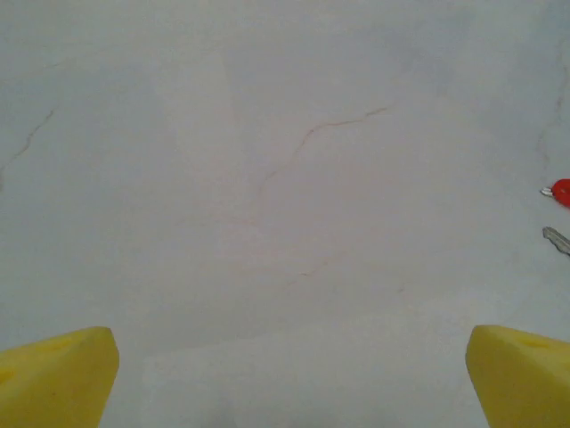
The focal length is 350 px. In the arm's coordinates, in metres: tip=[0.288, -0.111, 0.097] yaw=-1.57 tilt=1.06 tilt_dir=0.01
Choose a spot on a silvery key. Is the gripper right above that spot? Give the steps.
Silvery key: at (557, 239)
Spot straight below the gripper: (294, 392)
Gap right in the picture ~ 0.151 m
Gap up in the picture ~ 0.076 m
Picture right, in the arm's axes = (cos(yaw), sin(yaw)) = (cos(-1.57), sin(-1.57)) = (0.001, -1.000)
Picture up, in the arm's axes = (-sin(yaw), cos(yaw)) = (1.000, 0.001)
Move = gap right * picture right + gap up * picture up = 0.151 * (0.001, -1.000) + 0.076 * (1.000, 0.001) = (0.076, -0.151) m
Goal = tip + move = (0.288, -0.111) + (0.076, -0.151) = (0.364, -0.262) m
Length of the move = sqrt(0.076**2 + (-0.151)**2) = 0.169 m
Lined up (within 0.02 m)? 0.169 >= 0.02, so no
